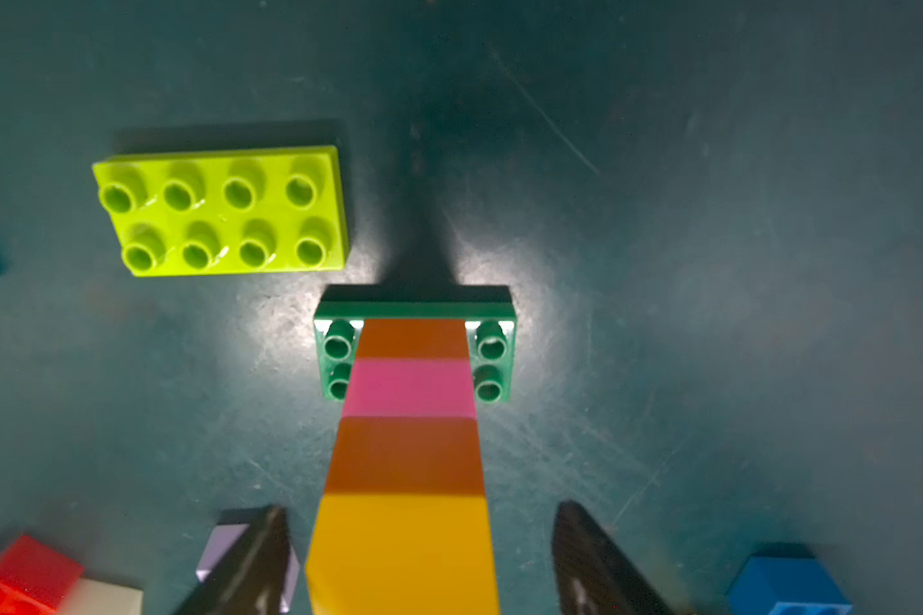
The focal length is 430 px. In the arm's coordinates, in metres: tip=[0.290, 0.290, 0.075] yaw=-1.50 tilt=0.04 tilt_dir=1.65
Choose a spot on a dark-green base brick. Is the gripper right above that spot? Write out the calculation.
Dark-green base brick: at (337, 342)
Where the gripper would land: (419, 355)
Gap right in the image ≈ -0.026 m
Gap up in the image ≈ 0.011 m
Image right, in the arm's axes = (cos(yaw), sin(yaw)) = (cos(-1.50), sin(-1.50)) = (0.071, -0.997)
Image up, in the arm's axes = (-sin(yaw), cos(yaw)) = (0.997, 0.071)
Move = gap right × image right + gap up × image up = -0.026 × (0.071, -0.997) + 0.011 × (0.997, 0.071) = (0.009, 0.027) m
New position = tip + move = (0.290, 0.290) + (0.009, 0.027) = (0.299, 0.317) m
Length of the move = √(0.009² + 0.027²) = 0.028 m
Lined up (within 0.02 m)? 0.028 ≥ 0.02, so no
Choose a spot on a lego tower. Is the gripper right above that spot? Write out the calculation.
Lego tower: at (405, 442)
Where the gripper would land: (419, 355)
Gap right in the image ≈ -0.002 m
Gap up in the image ≈ 0.021 m (measured parallel to the ground, though from here the point appears below the landing spot)
Image right, in the arm's axes = (cos(yaw), sin(yaw)) = (cos(-1.50), sin(-1.50)) = (0.071, -0.997)
Image up, in the arm's axes = (-sin(yaw), cos(yaw)) = (0.997, 0.071)
Move = gap right × image right + gap up × image up = -0.002 × (0.071, -0.997) + 0.021 × (0.997, 0.071) = (0.021, 0.003) m
New position = tip + move = (0.290, 0.290) + (0.021, 0.003) = (0.311, 0.293) m
Length of the move = √(0.021² + 0.003²) = 0.021 m
Lined up (within 0.02 m)? 0.021 ≥ 0.02, so no
